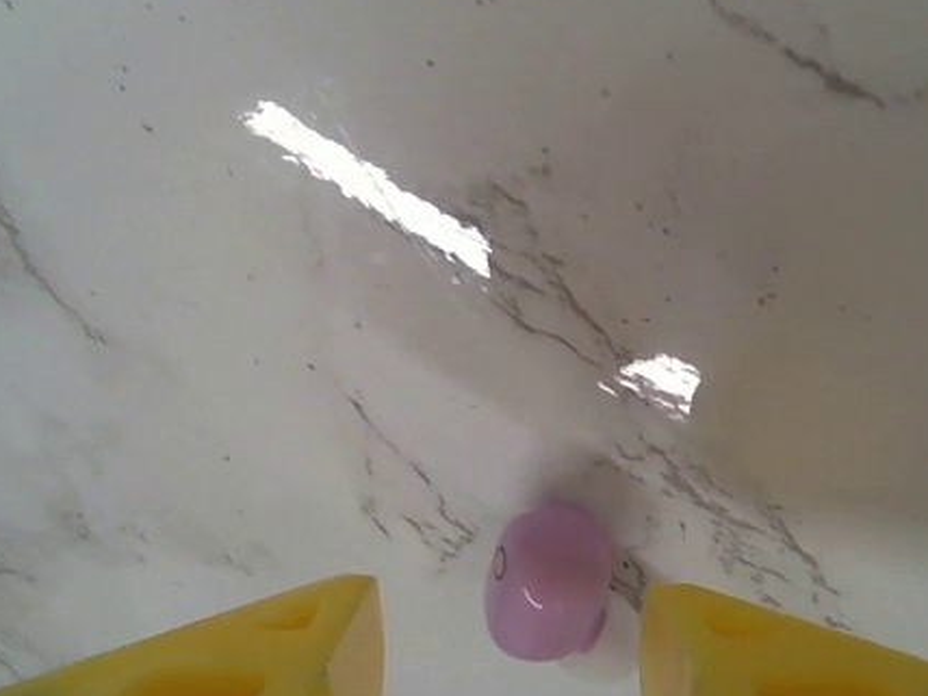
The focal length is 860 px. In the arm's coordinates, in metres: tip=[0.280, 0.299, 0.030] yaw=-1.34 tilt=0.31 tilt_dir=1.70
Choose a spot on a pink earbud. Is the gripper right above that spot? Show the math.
Pink earbud: pixel (553, 560)
Where the gripper would land: (540, 547)
Gap right in the image ~ 0.002 m
Gap up in the image ~ 0.000 m
Image right, in the arm's axes = (cos(yaw), sin(yaw)) = (cos(-1.34), sin(-1.34)) = (0.229, -0.973)
Image up, in the arm's axes = (-sin(yaw), cos(yaw)) = (0.973, 0.229)
Move = gap right * image right + gap up * image up = 0.002 * (0.229, -0.973) + 0.000 * (0.973, 0.229) = (0.000, -0.002) m
Target = tip + move = (0.280, 0.299) + (0.000, -0.002) = (0.280, 0.297) m
Distance to move = sqrt(0.000**2 + (-0.002)**2) = 0.002 m
Lined up (within 0.02 m)? 0.002 < 0.02, so yes
